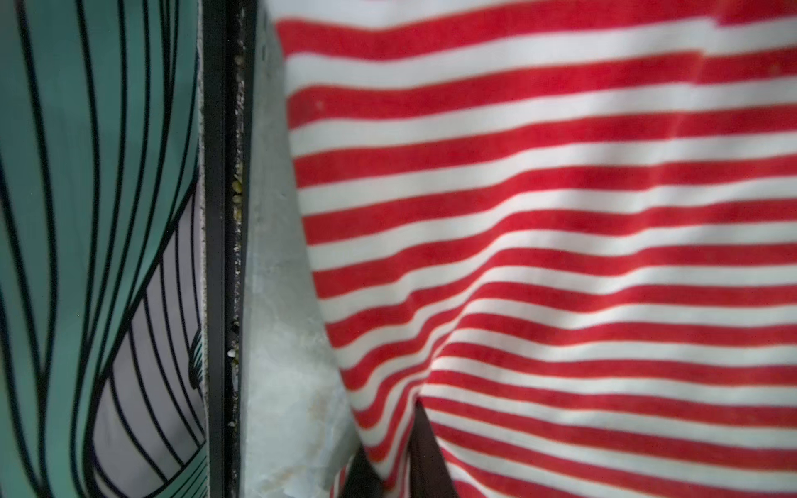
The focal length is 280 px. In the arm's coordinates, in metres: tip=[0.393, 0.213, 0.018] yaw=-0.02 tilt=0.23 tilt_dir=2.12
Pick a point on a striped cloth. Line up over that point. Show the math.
Striped cloth: at (546, 158)
Spot straight below the gripper: (391, 416)
Offset right in the picture ≈ 0.039 m
Offset up in the picture ≈ 0.077 m
Picture right, in the arm's axes = (cos(yaw), sin(yaw)) = (cos(-0.02), sin(-0.02)) = (1.000, -0.020)
Picture up, in the arm's axes = (-sin(yaw), cos(yaw)) = (0.020, 1.000)
Move = offset right * picture right + offset up * picture up = 0.039 * (1.000, -0.020) + 0.077 * (0.020, 1.000) = (0.041, 0.076) m
New position = tip + move = (0.393, 0.213) + (0.041, 0.076) = (0.434, 0.289) m
Distance to move = sqrt(0.041^2 + 0.076^2) = 0.086 m
Already lined up (within 0.02 m)? 0.086 >= 0.02, so no
